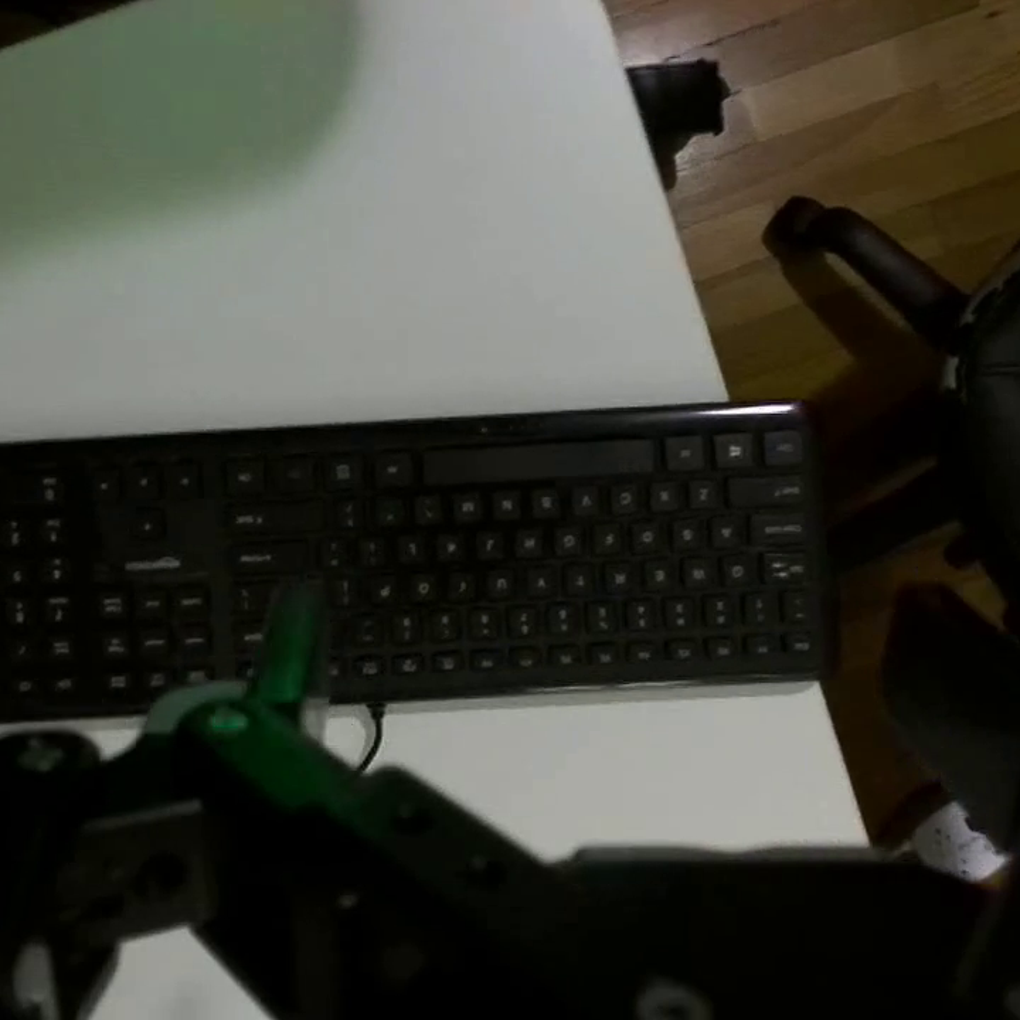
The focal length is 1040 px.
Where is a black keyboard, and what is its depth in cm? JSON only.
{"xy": [582, 547], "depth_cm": 50.2}
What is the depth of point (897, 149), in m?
1.217
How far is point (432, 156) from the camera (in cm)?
50.1
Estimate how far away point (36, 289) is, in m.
0.509
